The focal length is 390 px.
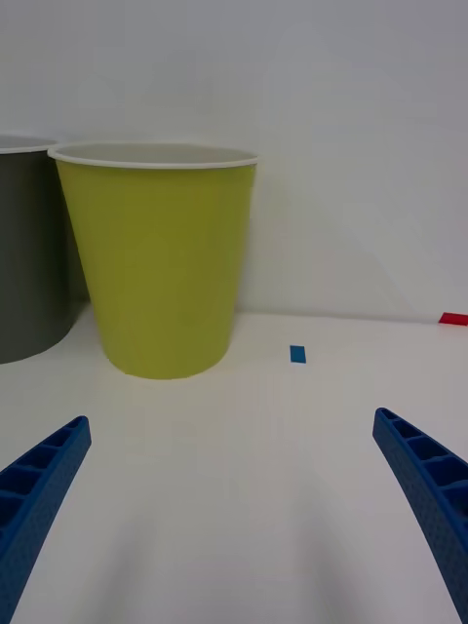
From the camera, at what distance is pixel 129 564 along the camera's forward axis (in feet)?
0.828

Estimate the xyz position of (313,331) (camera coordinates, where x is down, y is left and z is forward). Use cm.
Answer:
(2.4, -11.6, 53.5)

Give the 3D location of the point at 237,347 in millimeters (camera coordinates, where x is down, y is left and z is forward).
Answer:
(42, -9, 489)

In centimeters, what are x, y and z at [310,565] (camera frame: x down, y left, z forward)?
(17.1, -5.5, 25.7)

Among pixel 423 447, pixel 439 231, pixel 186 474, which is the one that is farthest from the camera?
pixel 439 231

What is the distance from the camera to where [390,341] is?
1.713ft

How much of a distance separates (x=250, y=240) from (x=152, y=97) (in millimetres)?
211

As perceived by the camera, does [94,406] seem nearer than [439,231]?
Yes

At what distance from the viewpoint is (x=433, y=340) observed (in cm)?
53.0

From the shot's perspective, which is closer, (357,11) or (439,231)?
(357,11)

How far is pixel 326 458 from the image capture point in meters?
0.340

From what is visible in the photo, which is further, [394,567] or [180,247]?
[180,247]

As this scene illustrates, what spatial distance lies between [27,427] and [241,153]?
35.7cm

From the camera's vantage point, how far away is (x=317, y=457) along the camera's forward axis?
0.340 m

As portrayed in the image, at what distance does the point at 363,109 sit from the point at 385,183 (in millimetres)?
92

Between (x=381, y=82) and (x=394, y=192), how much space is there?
0.126 metres

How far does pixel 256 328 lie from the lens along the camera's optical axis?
1.754 ft

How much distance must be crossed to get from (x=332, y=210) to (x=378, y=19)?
0.204 metres

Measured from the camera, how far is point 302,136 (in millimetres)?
459

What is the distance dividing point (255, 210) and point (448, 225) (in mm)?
252

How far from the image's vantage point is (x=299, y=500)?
30.1 centimetres

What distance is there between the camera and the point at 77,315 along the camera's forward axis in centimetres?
53.5

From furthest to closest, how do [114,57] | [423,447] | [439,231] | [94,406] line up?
1. [439,231]
2. [114,57]
3. [94,406]
4. [423,447]
